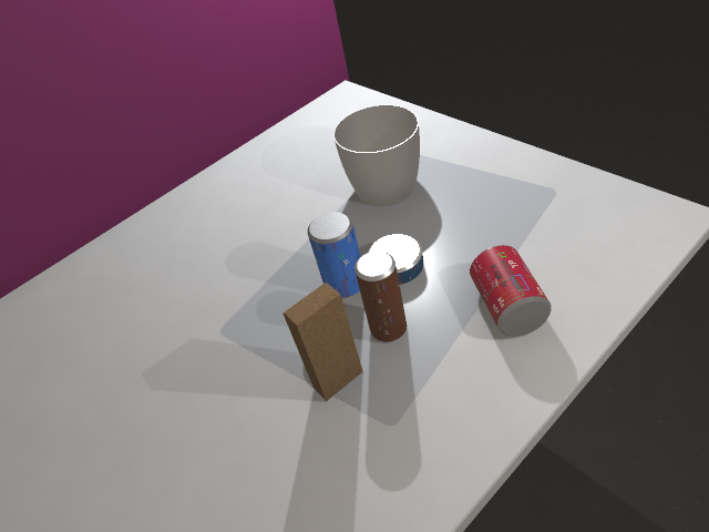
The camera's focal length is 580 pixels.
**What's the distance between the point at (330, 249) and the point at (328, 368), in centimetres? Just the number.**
17.2

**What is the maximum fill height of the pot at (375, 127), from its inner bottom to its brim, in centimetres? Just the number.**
12.3

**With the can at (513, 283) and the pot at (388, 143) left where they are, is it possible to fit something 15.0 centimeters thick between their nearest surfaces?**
yes

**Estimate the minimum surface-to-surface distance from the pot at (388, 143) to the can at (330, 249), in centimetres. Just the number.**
13.4

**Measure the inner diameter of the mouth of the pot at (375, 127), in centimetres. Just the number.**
14.0

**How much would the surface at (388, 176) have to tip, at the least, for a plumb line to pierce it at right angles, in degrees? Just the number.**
83

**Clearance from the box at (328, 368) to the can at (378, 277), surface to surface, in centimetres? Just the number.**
4.6

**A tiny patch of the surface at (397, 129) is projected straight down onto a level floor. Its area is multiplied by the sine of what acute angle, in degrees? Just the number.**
6

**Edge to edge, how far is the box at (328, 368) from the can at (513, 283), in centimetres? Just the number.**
18.5

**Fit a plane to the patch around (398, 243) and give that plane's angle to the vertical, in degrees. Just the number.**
90

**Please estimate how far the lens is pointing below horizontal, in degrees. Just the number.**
44

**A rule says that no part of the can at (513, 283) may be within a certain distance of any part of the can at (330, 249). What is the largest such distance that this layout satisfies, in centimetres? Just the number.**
16.0

